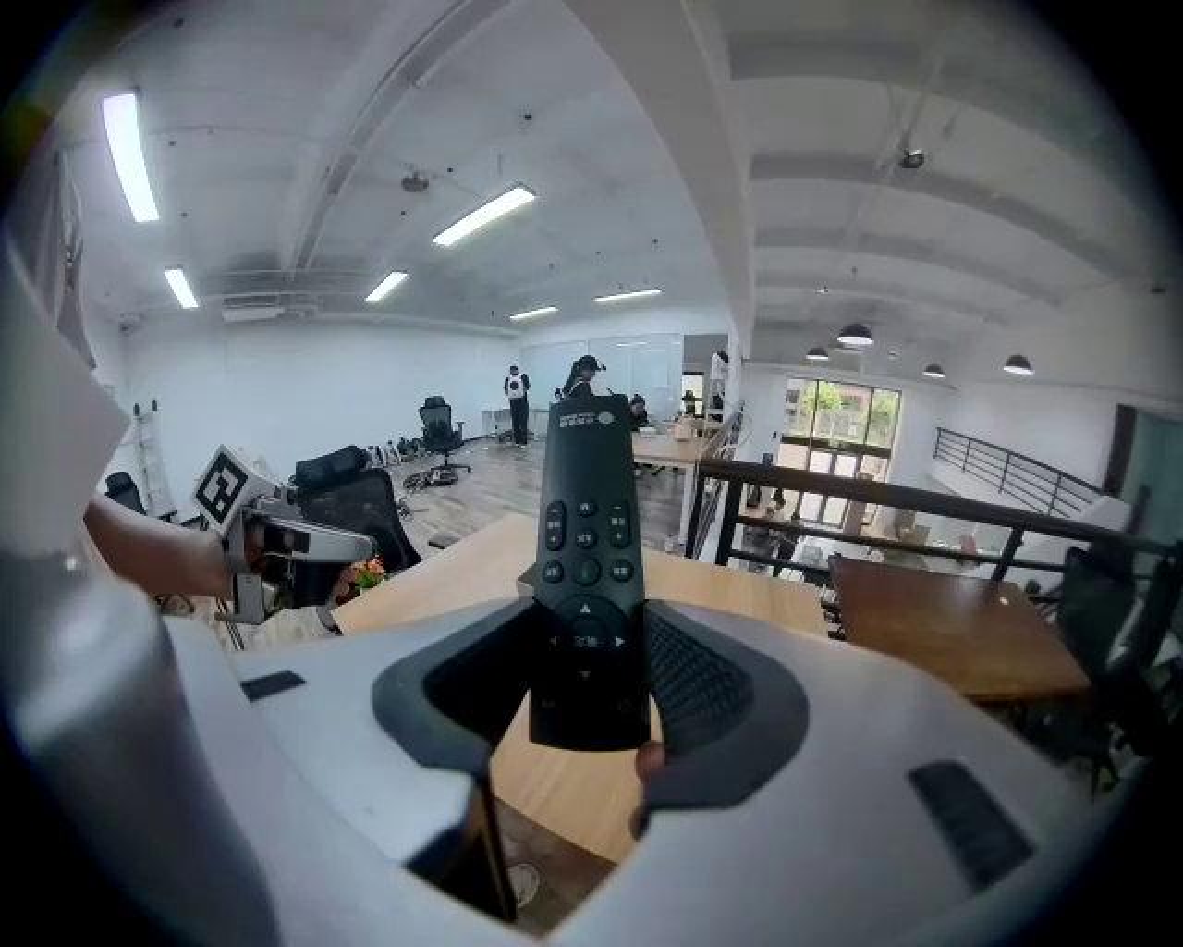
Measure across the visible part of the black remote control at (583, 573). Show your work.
Physical span ≈ 4.0 cm
Opposite edges: (536, 573), (642, 573)
Span in pixels = 642 − 536 = 106 px
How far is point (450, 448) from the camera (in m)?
4.07
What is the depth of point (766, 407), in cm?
574.3
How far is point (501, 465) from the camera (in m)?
4.55
